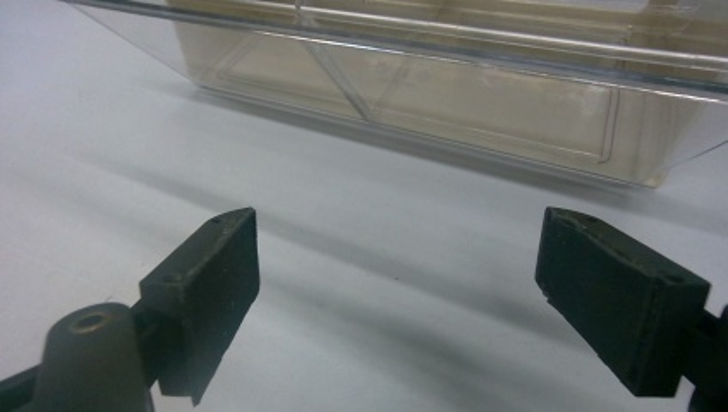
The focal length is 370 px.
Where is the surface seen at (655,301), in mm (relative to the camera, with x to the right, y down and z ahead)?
(51, 17, 65)

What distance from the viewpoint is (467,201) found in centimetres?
16.8

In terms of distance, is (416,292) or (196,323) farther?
(416,292)

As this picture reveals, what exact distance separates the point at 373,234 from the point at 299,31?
85mm

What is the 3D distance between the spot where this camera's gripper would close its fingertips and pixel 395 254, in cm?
4.6

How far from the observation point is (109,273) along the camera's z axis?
169mm

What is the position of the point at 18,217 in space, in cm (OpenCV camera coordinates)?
(-18.4, 0.6, 19.8)

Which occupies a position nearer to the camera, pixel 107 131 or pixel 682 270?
pixel 682 270

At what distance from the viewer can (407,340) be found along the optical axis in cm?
13.5

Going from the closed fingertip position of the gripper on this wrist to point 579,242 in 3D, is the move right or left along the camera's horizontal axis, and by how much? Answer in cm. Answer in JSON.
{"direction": "right", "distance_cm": 4.0}

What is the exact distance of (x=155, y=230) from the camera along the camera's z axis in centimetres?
18.1

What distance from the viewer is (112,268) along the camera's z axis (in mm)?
171

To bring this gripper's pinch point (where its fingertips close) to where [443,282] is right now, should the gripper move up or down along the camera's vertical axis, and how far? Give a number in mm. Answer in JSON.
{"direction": "down", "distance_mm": 22}

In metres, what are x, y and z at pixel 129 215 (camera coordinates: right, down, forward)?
(-0.119, 0.004, 0.189)

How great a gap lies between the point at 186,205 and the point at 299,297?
0.08 m

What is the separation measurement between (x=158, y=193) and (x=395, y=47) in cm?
15.1

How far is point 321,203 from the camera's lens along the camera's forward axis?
17.8cm

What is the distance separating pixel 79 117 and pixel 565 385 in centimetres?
31.0

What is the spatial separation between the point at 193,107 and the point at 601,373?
252 millimetres

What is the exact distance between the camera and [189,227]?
18.0cm

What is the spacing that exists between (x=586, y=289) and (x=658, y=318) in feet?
0.06

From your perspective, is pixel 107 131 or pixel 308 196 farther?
pixel 107 131

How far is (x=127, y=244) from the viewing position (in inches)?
7.00

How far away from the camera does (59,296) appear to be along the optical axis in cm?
16.5

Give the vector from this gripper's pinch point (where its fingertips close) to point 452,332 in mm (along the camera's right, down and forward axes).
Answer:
(24, 37, 22)

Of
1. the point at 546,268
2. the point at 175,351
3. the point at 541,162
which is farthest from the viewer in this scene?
the point at 541,162

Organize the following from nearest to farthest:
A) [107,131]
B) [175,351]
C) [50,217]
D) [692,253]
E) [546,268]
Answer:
[175,351], [546,268], [692,253], [50,217], [107,131]
